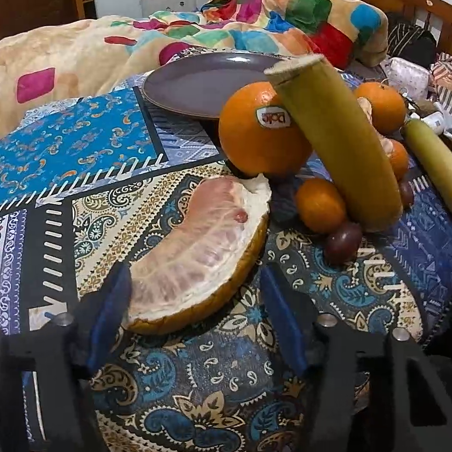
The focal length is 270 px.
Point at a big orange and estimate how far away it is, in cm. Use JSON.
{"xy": [261, 138], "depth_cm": 14.9}
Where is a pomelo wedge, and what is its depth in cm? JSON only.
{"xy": [192, 273], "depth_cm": 11.4}
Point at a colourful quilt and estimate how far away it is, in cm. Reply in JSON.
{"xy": [40, 66], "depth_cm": 46.7}
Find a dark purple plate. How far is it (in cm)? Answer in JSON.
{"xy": [194, 85], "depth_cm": 28.3}
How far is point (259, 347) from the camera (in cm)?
10.7
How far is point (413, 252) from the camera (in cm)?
12.9
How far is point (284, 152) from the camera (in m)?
0.152
